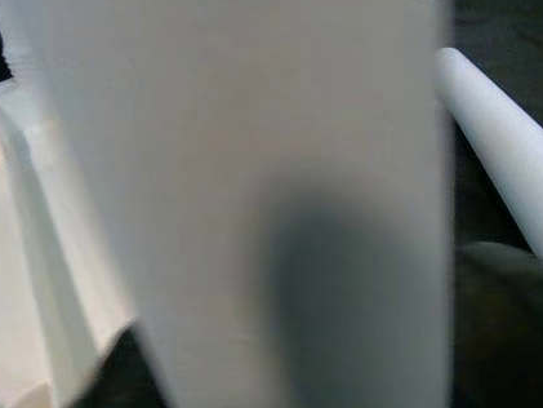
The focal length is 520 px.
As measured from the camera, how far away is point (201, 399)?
2.41 inches

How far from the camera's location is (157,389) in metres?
0.060

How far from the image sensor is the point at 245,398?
0.059m

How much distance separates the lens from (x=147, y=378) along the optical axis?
61mm
